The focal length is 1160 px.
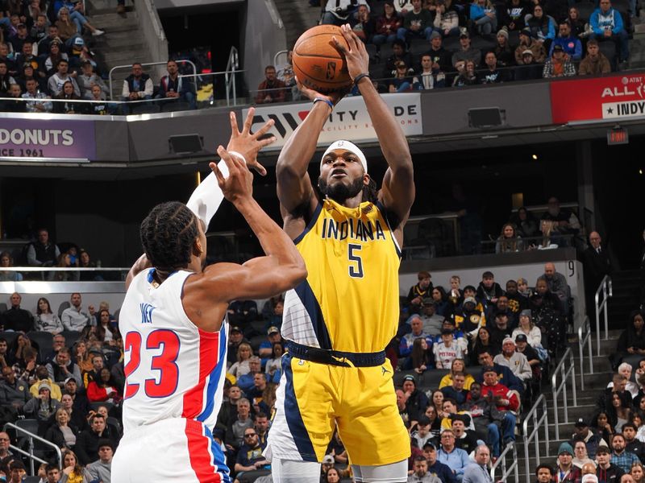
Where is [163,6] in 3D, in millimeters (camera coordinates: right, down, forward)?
(-3694, -5470, 26938)

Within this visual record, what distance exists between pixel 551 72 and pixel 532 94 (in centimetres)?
52

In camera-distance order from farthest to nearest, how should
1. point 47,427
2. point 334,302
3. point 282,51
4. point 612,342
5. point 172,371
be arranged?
point 282,51
point 612,342
point 47,427
point 334,302
point 172,371

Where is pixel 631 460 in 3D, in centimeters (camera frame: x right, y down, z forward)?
(362, 257, 1359)

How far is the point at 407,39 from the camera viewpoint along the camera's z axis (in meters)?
22.2

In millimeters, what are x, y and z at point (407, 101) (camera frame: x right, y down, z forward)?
(1556, -2574, 21250)

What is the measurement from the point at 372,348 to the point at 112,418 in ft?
32.8

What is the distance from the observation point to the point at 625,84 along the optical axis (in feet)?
66.8

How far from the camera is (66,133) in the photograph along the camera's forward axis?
22.2 m

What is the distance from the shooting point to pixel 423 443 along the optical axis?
14.1 meters

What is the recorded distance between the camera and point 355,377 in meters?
5.89

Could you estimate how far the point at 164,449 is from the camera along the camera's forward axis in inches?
179

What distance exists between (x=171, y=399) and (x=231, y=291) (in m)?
0.51

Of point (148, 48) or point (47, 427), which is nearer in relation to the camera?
point (47, 427)

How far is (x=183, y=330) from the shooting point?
457 cm

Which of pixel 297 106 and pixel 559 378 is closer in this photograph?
pixel 559 378

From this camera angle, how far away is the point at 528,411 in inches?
652

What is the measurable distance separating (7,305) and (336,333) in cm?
1584

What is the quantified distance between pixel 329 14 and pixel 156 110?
12.7 feet

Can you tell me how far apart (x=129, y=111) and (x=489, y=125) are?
6966 mm

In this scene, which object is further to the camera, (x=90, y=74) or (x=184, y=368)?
(x=90, y=74)

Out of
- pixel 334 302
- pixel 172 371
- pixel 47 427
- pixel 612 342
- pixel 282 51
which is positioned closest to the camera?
pixel 172 371

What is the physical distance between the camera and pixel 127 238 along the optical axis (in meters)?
26.4
